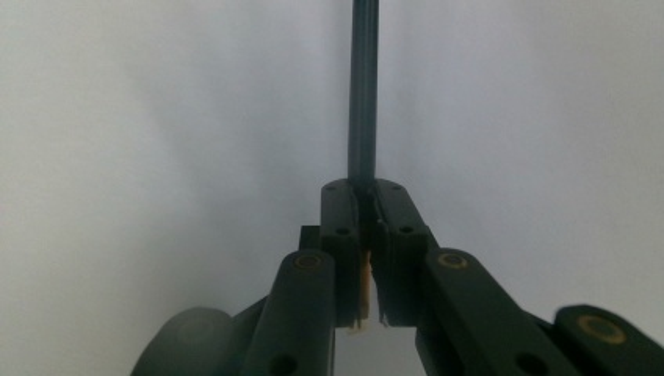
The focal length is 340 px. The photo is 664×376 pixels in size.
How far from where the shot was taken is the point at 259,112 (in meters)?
0.121

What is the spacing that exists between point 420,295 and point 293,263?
0.097ft

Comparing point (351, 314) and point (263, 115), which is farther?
point (263, 115)

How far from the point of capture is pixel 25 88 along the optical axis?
0.123m

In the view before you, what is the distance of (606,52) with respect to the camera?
0.113m

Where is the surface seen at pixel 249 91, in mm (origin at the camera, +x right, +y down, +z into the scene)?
(-29, -34, 120)

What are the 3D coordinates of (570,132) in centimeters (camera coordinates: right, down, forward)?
(8.4, -1.9, 11.8)

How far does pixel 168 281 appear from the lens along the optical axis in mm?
132

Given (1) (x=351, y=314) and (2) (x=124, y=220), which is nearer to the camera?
(1) (x=351, y=314)

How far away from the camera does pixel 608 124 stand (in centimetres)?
11.7

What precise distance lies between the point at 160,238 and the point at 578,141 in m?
0.156

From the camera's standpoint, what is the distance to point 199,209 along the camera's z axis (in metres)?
0.127

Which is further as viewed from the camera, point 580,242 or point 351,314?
point 580,242

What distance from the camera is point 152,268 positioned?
132 mm

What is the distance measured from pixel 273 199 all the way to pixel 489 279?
3.20 inches

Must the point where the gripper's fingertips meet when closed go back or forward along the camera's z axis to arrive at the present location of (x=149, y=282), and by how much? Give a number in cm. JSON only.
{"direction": "forward", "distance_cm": 2.0}

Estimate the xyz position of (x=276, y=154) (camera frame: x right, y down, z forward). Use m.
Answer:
(-0.020, -0.012, 0.123)

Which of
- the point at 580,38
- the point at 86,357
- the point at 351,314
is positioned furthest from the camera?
the point at 86,357

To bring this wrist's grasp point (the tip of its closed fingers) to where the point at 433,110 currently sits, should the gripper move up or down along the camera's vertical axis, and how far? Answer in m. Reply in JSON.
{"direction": "up", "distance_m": 0.033}

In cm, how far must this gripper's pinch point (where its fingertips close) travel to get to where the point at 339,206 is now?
2.7

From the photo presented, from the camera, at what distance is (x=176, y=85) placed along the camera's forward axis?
12.1 centimetres

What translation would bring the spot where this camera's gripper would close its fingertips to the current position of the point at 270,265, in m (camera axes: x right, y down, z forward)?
(-0.032, 0.023, 0.017)

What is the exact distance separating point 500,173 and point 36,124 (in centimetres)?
17.0

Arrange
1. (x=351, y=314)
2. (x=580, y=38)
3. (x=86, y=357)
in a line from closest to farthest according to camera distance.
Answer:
(x=351, y=314) < (x=580, y=38) < (x=86, y=357)

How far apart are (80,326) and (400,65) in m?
0.161

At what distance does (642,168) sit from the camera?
0.390 ft

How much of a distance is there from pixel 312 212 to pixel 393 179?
3.2 cm
